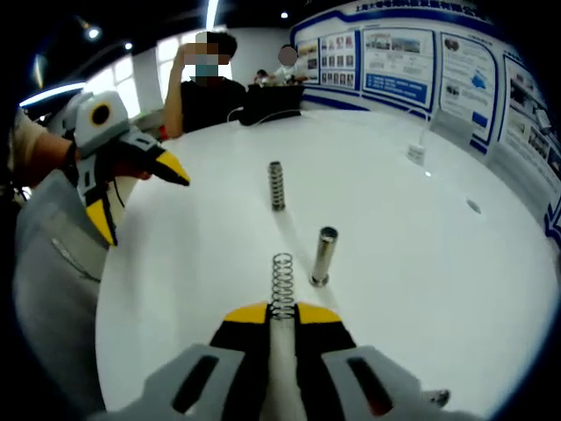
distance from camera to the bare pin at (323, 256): 11.6 centimeters
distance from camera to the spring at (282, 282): 14.5 centimeters
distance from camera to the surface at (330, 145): 36.7 centimeters
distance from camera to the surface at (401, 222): 19.0 centimeters
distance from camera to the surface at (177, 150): 42.0 centimeters
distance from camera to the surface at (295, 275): 15.1 centimeters
